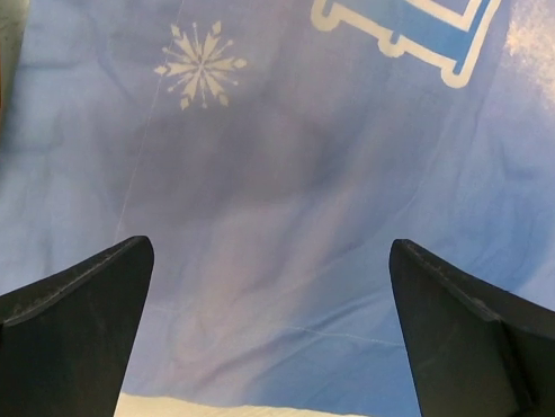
(1) Report the point-to-point distance between pixel (235, 291) and the cloth at (327, 143).
a. 19.9 cm
b. 8.0 cm
c. 12.6 cm
d. 5.1 cm
Solution: b
(2) What is the depth value of the cloth at (327, 143)?
a. 19.3 cm
b. 9.3 cm
Solution: a
(3) Estimate the distance that separates pixel (122, 14) and pixel (518, 121).
a. 5.9 cm
b. 3.3 cm
c. 18.4 cm
d. 10.4 cm
Solution: c
(4) Estimate how far from the lens pixel (25, 191) is.
a. 34.8 cm
b. 17.2 cm
c. 70.2 cm
d. 141.7 cm
Solution: b
